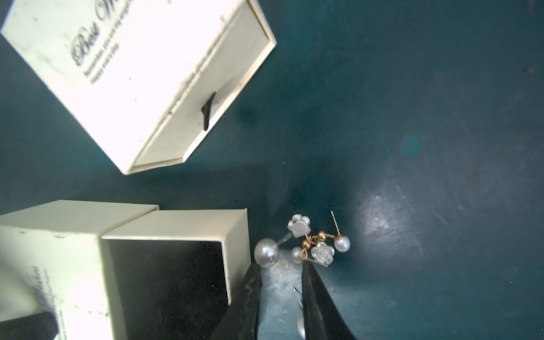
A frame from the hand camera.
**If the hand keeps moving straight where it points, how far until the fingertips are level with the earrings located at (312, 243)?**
0.014 m

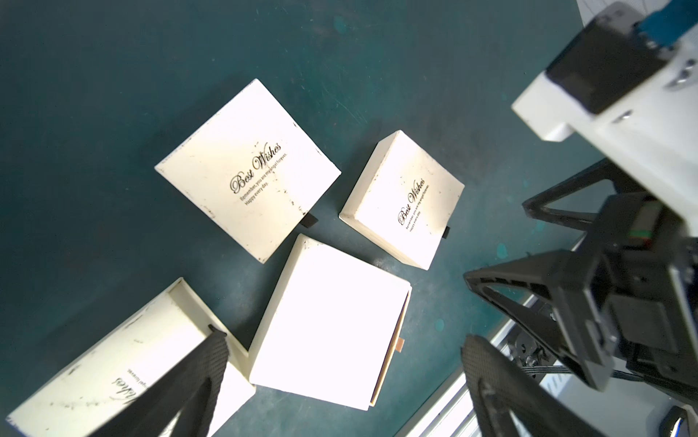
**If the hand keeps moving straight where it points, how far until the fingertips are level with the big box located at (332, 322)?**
0.053 m

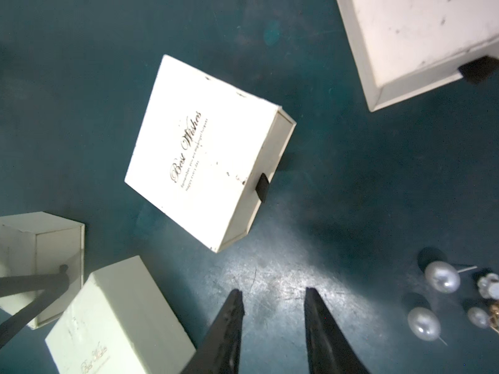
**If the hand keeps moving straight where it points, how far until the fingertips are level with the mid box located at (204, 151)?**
0.047 m

